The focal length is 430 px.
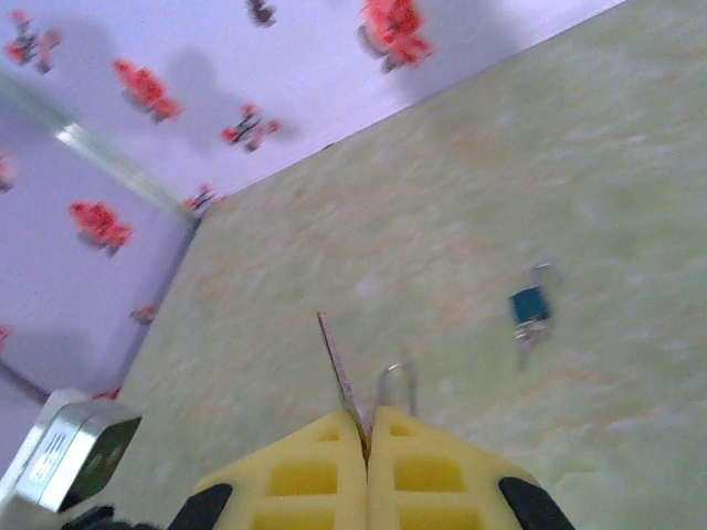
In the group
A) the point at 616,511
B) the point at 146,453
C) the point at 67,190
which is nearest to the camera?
the point at 616,511

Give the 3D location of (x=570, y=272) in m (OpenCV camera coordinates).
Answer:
(0.168, 0.005, 0.335)

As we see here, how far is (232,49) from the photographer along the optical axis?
24.17 inches

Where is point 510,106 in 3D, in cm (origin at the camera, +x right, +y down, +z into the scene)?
(17.7, -18.3, 49.1)

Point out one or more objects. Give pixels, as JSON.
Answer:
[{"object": "thin metal strip", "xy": [337, 370]}]

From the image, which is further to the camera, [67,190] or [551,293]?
[67,190]

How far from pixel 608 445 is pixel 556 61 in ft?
1.372

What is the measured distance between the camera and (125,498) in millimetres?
526

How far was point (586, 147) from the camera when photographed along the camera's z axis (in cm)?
39.3

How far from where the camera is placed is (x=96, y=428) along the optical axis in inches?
7.62

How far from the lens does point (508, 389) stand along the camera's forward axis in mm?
315

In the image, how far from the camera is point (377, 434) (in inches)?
3.11

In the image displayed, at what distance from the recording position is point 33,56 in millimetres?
688

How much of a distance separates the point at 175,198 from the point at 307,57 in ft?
1.567

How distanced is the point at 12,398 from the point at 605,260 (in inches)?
32.43

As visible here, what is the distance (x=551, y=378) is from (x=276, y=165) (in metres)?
0.619

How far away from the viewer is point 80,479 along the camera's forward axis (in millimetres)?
192

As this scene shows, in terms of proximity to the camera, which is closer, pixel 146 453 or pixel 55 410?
pixel 55 410
